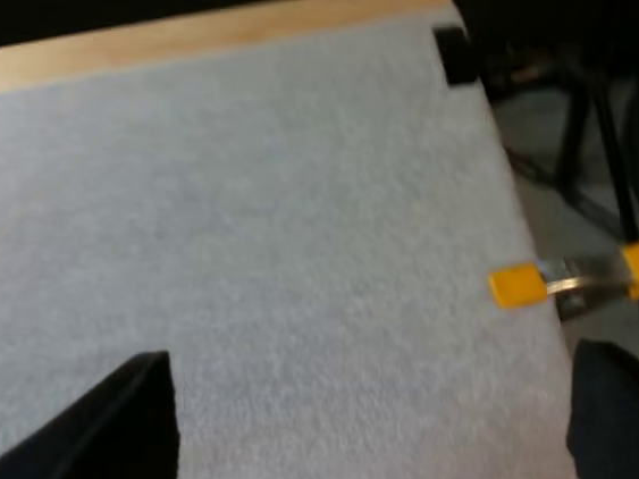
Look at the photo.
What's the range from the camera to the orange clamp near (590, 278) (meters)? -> 0.478
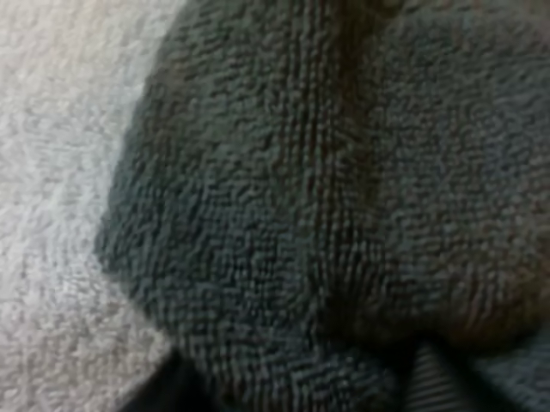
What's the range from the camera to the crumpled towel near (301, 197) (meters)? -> 0.113
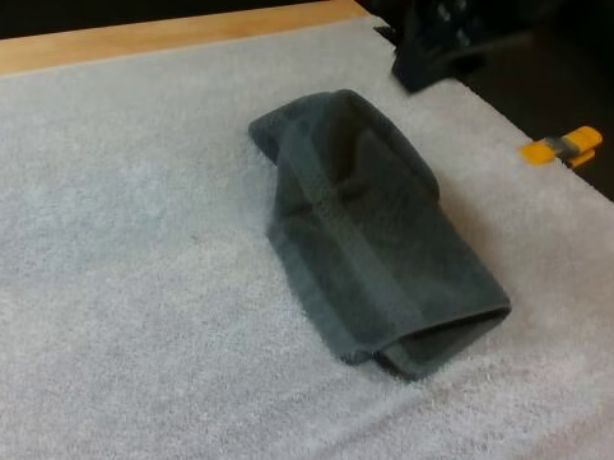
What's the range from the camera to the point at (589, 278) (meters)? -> 0.634
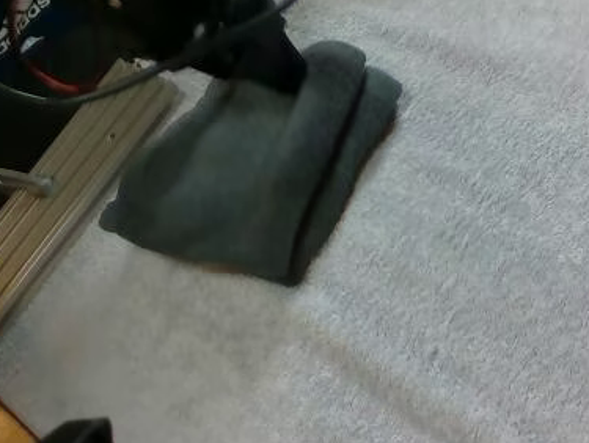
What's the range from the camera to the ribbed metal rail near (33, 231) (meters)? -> 0.701
